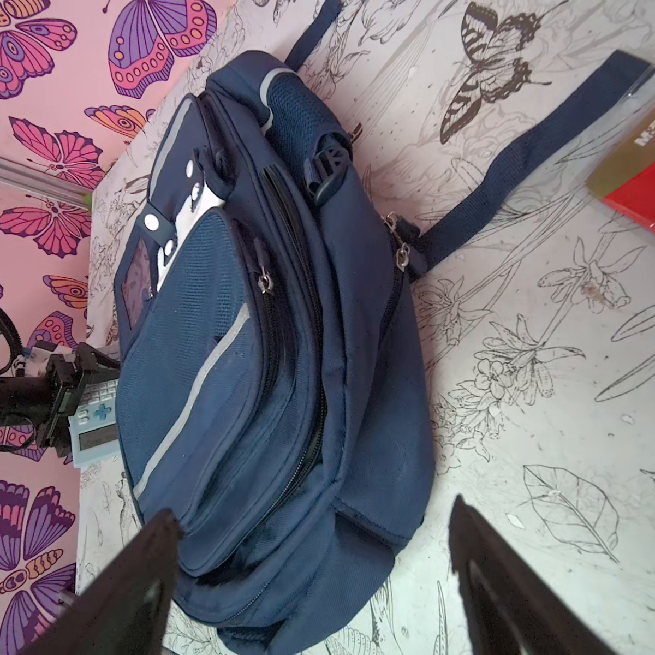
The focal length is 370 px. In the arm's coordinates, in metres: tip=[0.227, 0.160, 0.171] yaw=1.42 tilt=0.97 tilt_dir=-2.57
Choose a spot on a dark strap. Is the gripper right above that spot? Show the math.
Dark strap: pixel (622, 71)
Going straight down, the gripper lands at: (505, 455)
Offset right in the picture ≈ 0.076 m
Offset up in the picture ≈ 0.187 m
Picture right, in the arm's axes = (cos(yaw), sin(yaw)) = (cos(1.42), sin(1.42)) = (0.150, 0.989)
Picture up, in the arm's axes = (-sin(yaw), cos(yaw)) = (-0.989, 0.150)
Move = offset right × picture right + offset up × picture up = 0.076 × (0.150, 0.989) + 0.187 × (-0.989, 0.150) = (-0.174, 0.103) m
New position = tip + move = (0.227, 0.160) + (-0.174, 0.103) = (0.053, 0.263) m
Length of the move = √((-0.174)² + 0.103²) = 0.202 m
Lined up (within 0.02 m)? 0.202 ≥ 0.02, so no
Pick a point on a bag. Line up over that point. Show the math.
Bag: pixel (273, 401)
Going straight down, the gripper lands at: (505, 455)
Offset right in the picture ≈ -0.079 m
Offset up in the picture ≈ 0.029 m
Picture right, in the arm's axes = (cos(yaw), sin(yaw)) = (cos(1.42), sin(1.42)) = (0.150, 0.989)
Picture up, in the arm's axes = (-sin(yaw), cos(yaw)) = (-0.989, 0.150)
Move = offset right × picture right + offset up × picture up = -0.079 × (0.150, 0.989) + 0.029 × (-0.989, 0.150) = (-0.041, -0.074) m
New position = tip + move = (0.227, 0.160) + (-0.041, -0.074) = (0.186, 0.086) m
Length of the move = √((-0.041)² + (-0.074)²) = 0.085 m
Lined up before the move (within 0.02 m)? 0.085 ≥ 0.02, so no
